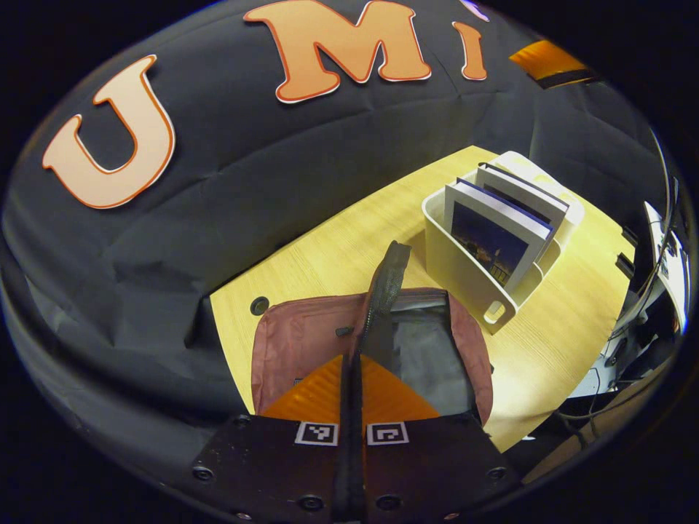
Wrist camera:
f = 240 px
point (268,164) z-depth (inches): 15.1
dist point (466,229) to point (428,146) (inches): 17.9
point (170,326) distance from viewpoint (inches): 16.3
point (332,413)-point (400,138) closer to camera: point (332,413)
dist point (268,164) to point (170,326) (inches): 18.6
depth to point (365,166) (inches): 21.2
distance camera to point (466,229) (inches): 12.7
